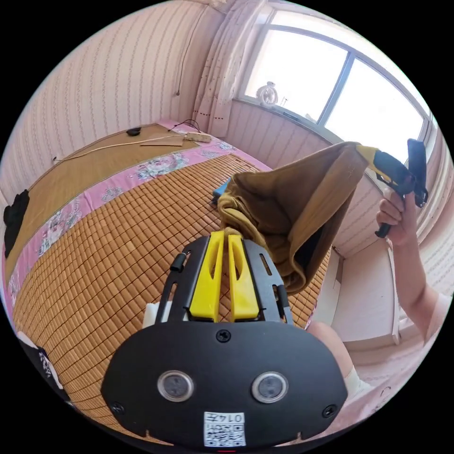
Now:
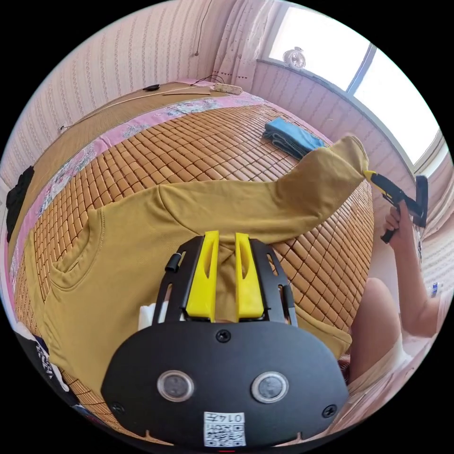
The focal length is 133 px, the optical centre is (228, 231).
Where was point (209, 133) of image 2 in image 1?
[165, 204]
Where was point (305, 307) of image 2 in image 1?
hidden
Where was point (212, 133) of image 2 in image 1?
[168, 203]
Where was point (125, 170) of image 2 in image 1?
[103, 241]
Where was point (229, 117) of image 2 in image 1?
[188, 179]
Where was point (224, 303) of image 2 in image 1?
hidden
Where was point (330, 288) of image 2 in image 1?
hidden
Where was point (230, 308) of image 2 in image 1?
hidden
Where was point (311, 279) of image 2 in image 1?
hidden
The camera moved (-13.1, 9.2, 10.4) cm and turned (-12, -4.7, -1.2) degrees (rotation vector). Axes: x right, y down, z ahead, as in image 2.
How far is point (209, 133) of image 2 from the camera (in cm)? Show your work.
Same point in image 1: (165, 204)
Lens distortion: too large to triangulate
Estimated depth ~ 32.5 cm
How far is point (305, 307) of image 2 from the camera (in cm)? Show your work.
Same point in image 1: hidden, so can't triangulate
Estimated depth ~ 17.8 cm
